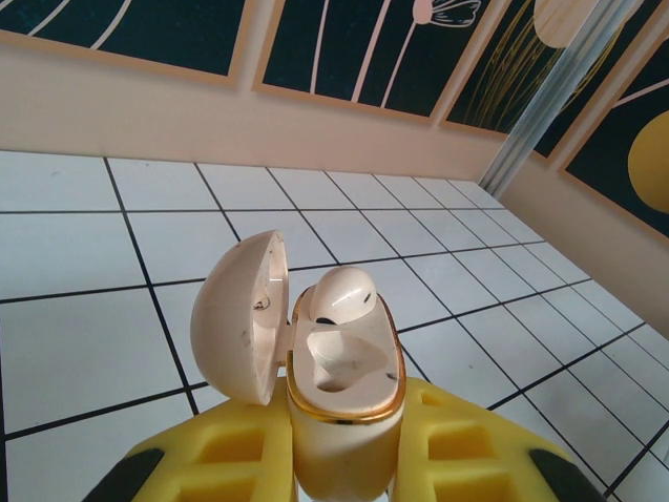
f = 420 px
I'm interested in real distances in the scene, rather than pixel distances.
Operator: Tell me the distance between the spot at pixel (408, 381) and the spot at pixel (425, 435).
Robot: Straight line: 17 millimetres.
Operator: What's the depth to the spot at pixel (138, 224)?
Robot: It's 388 millimetres away.
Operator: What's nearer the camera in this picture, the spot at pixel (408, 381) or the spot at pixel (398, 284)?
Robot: It looks like the spot at pixel (408, 381) is nearer.
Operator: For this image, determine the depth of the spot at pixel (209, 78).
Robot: That's 453 millimetres.
